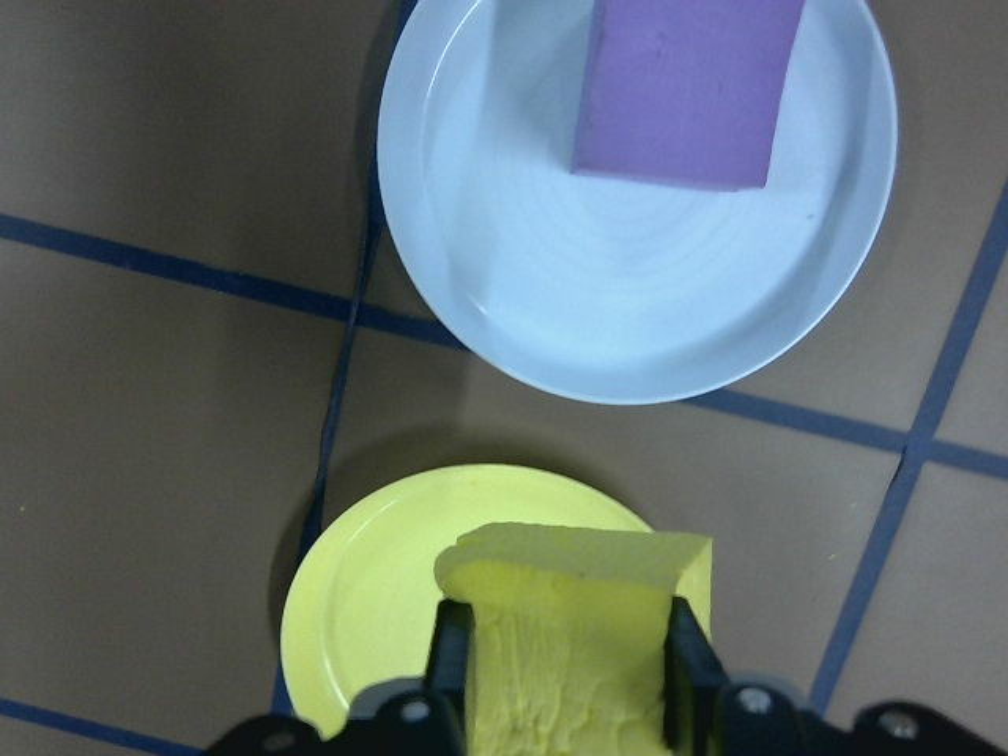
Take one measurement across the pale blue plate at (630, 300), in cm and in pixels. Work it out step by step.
True span: about 18.9 cm
Opposite edges: (385, 202), (885, 202)
Apparent span = 885 - 385 = 500 px
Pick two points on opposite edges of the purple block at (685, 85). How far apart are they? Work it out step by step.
True span: about 5.9 cm
Opposite edges: (587, 72), (780, 98)
Apparent span = sqrt((780 - 587)^2 + (98 - 72)^2) = 195 px
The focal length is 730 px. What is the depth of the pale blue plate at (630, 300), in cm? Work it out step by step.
Distance from the camera = focal length * true span / apparent span = 730 * 18.9 / 500 = 27.6 cm
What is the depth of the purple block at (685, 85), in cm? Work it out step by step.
Distance from the camera = focal length * true span / apparent span = 730 * 5.9 / 195 = 22.1 cm
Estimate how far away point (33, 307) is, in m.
0.31
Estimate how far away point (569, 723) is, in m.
0.14
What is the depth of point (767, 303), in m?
0.29
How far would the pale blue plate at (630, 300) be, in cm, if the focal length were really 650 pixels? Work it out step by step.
Distance from the camera = focal length * true span / apparent span = 650 * 18.9 / 500 = 24.6 cm
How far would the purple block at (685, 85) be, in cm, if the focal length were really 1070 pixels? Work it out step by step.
Distance from the camera = focal length * true span / apparent span = 1070 * 5.9 / 195 = 32.4 cm
